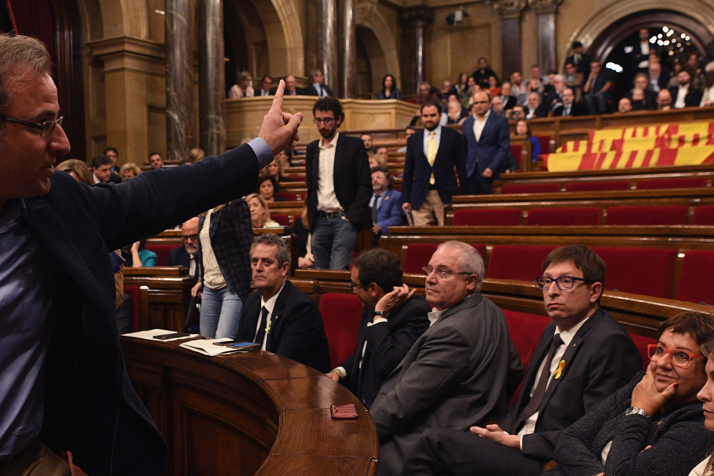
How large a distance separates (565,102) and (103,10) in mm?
6163

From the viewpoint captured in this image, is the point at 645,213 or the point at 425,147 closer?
the point at 645,213

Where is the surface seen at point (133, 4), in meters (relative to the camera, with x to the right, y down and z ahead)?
(-2.85, -2.96, 9.79)

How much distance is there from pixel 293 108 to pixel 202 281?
765 centimetres

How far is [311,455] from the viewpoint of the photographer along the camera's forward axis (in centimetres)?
148

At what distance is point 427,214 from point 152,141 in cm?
553

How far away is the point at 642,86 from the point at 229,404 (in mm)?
8945

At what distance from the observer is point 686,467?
5.39 ft

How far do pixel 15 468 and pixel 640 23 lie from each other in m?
15.6

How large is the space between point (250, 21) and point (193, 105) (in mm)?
3763

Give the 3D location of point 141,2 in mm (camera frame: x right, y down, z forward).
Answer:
(-2780, -3027, 9907)

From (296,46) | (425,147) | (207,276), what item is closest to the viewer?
(207,276)

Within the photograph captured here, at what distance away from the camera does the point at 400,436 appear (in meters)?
2.40

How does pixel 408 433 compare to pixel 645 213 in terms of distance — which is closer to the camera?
pixel 408 433

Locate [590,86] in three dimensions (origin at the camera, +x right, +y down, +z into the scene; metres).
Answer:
(3.06, -1.99, 10.83)

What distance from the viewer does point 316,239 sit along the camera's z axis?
482 cm

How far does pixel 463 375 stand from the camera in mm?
2457

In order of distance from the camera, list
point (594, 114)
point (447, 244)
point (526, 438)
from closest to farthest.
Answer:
point (526, 438), point (447, 244), point (594, 114)

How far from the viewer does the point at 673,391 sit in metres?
1.82

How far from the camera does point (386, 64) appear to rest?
52.5ft

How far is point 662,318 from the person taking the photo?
2.40 metres

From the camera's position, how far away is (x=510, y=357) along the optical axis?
2.66 m

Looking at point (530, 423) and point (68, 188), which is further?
point (530, 423)
